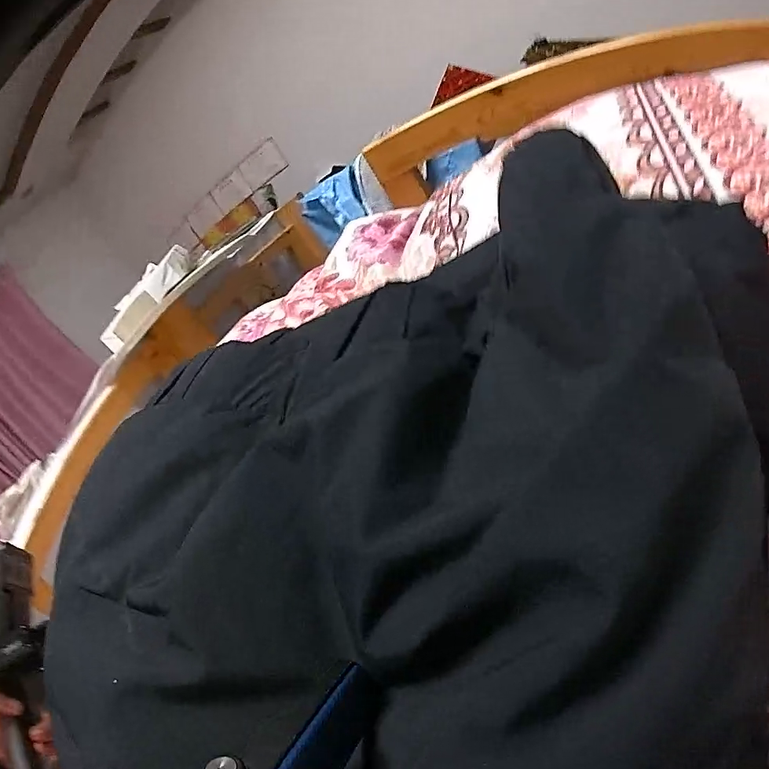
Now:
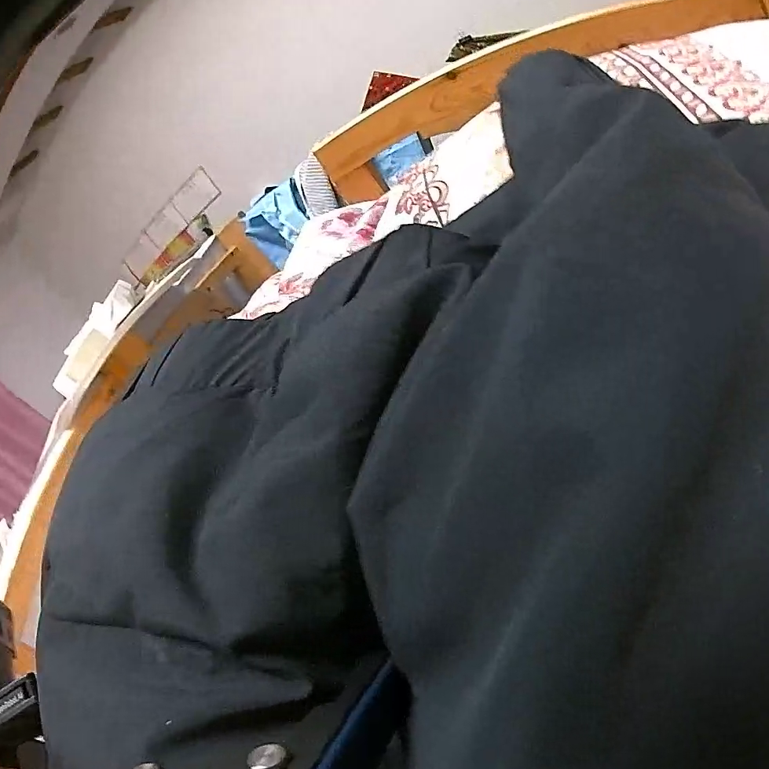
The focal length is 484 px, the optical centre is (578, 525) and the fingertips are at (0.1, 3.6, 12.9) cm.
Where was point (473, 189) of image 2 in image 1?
[487, 222]
